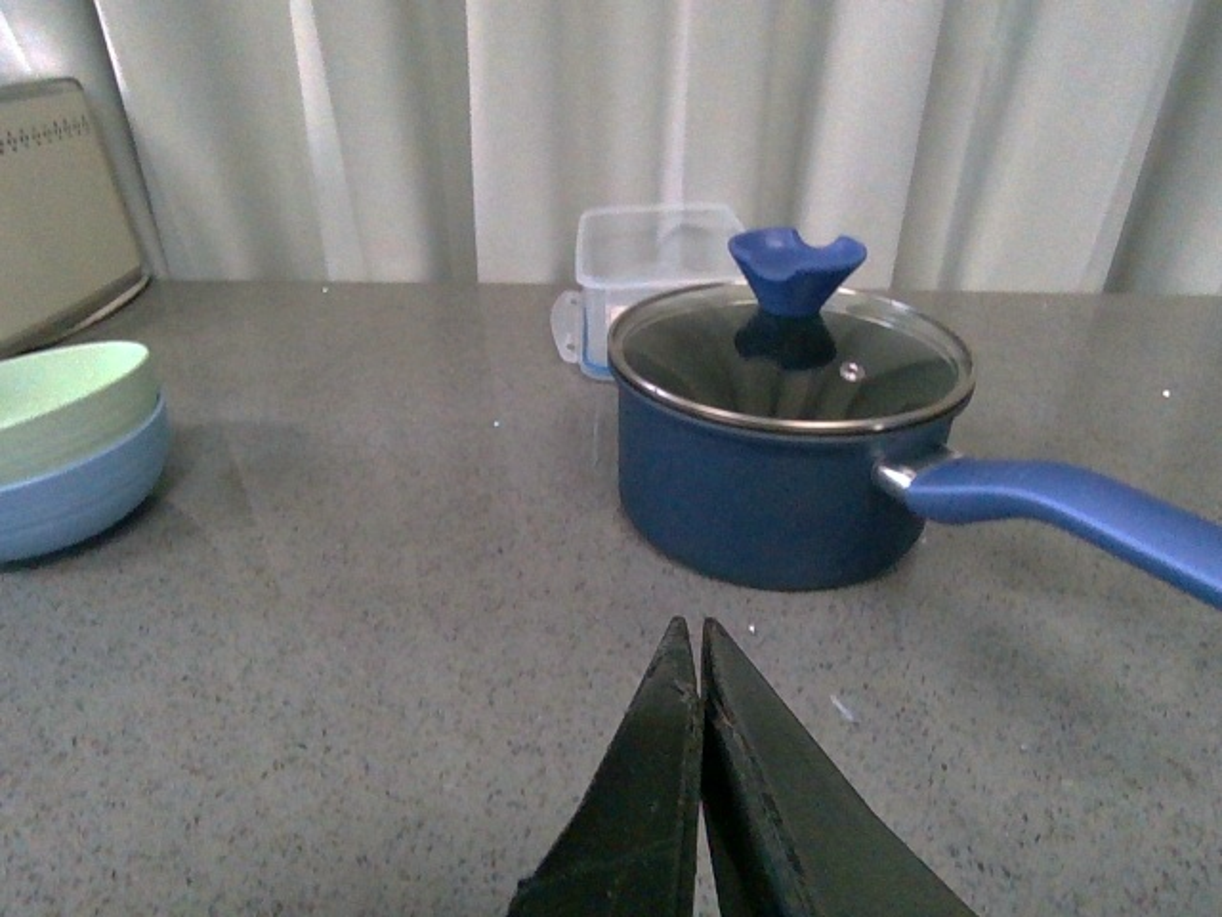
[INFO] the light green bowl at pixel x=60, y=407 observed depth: 0.324 m.
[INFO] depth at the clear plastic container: 0.714 m.
